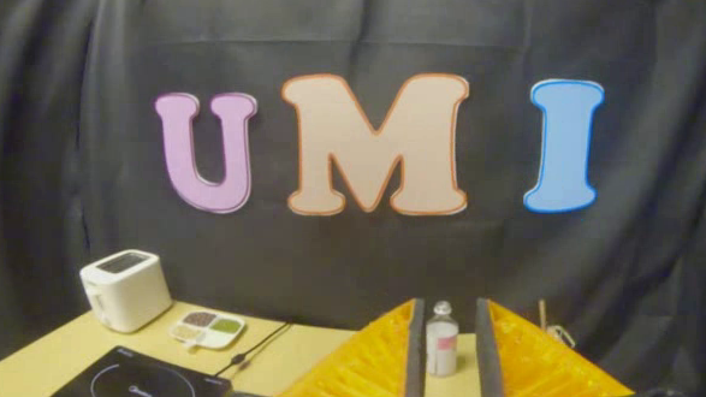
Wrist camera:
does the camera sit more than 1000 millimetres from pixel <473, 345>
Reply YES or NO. NO
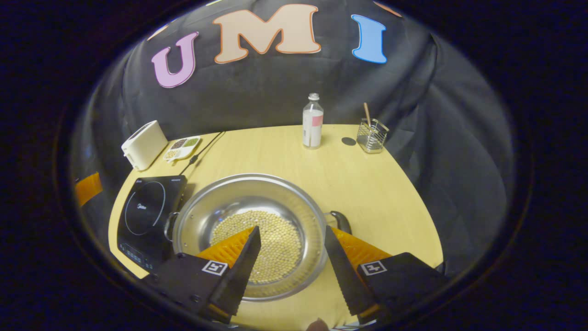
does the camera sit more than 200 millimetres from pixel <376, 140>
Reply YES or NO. YES
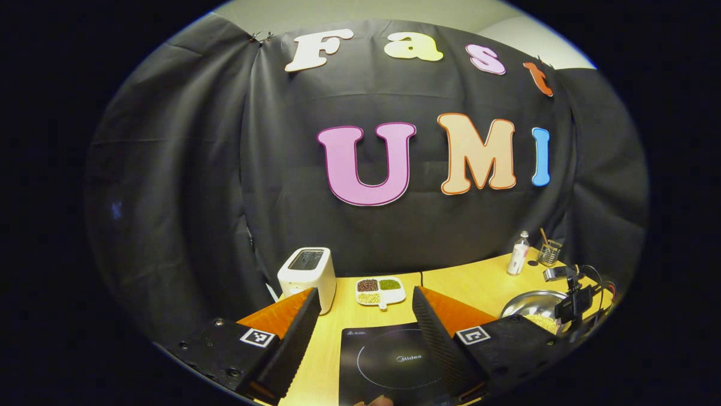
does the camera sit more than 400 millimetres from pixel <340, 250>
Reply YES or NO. YES
